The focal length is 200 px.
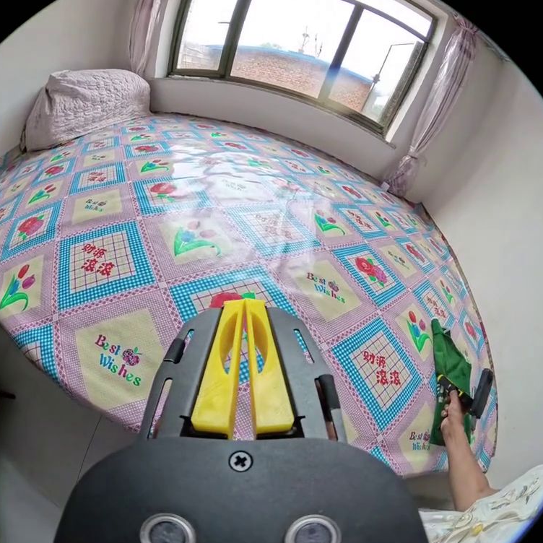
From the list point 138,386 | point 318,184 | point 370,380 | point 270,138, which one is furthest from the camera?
point 270,138

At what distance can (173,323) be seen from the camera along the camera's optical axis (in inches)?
14.14

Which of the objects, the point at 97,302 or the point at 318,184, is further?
the point at 318,184

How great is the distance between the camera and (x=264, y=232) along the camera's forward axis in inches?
25.13

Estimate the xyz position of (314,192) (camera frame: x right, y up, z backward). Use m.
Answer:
(0.218, 0.399, -0.986)

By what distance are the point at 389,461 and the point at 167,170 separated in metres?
1.233

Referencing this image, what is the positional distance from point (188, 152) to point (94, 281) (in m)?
0.865

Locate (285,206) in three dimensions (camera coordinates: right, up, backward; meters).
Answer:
(0.058, 0.260, -0.795)

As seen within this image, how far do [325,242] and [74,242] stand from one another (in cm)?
79.1

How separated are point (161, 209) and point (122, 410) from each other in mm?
563

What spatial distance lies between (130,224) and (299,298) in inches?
20.29

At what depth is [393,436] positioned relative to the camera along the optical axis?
0.342m

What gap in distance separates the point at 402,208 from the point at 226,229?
1600mm

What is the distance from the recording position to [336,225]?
826 mm

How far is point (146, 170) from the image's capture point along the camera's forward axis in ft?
2.347

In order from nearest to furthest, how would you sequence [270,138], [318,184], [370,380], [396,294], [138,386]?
[138,386] < [370,380] < [396,294] < [318,184] < [270,138]

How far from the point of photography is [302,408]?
62 mm

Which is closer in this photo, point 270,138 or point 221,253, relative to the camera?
point 221,253

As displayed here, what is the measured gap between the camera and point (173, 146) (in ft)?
3.109

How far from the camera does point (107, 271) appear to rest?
37.5cm

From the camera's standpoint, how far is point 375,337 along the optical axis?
516 millimetres

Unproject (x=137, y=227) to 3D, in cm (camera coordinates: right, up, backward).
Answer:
(-37.2, 14.0, -49.3)

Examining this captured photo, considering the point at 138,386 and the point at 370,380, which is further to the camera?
the point at 370,380
